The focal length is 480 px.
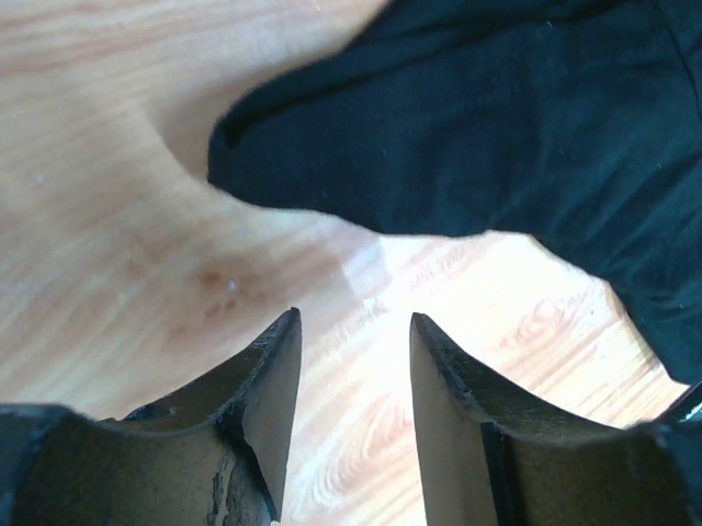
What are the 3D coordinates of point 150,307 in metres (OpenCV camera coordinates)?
(-0.058, 0.013, 0.138)

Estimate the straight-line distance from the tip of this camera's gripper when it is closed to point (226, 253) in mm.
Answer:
45

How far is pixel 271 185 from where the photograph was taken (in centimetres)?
13.0

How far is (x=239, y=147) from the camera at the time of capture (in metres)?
0.122

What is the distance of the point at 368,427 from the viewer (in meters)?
0.197

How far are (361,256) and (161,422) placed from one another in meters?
0.106

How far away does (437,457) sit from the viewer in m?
0.100

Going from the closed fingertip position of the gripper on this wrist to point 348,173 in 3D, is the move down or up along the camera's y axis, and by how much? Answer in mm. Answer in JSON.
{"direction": "up", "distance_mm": 45}

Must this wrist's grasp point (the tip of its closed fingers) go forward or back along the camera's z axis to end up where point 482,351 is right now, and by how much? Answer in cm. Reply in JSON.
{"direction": "forward", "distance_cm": 6.4}

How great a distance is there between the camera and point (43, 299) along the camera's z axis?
0.124 metres

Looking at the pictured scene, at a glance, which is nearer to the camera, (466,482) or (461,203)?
(466,482)

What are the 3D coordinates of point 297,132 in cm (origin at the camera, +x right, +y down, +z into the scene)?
(-1.4, -3.5, 12.6)

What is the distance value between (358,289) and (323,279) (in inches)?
0.59

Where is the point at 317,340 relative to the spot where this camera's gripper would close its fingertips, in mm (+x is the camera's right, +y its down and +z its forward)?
(-13, 9, 20)

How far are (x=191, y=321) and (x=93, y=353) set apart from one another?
1.09 inches

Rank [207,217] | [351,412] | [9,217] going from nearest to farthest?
[9,217], [207,217], [351,412]

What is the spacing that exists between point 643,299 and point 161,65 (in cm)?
23.0

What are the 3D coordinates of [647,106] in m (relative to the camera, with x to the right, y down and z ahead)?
(0.096, -0.050, 0.150)

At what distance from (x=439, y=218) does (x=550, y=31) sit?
0.066 meters

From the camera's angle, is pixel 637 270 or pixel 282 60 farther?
pixel 637 270

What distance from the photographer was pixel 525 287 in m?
0.211

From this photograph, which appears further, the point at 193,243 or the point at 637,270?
the point at 637,270

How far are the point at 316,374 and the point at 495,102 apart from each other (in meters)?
0.111

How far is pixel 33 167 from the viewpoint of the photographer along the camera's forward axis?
4.45 inches

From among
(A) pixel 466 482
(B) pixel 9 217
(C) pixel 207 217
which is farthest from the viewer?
(C) pixel 207 217

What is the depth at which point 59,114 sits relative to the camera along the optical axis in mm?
112

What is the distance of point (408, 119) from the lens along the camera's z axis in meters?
0.139
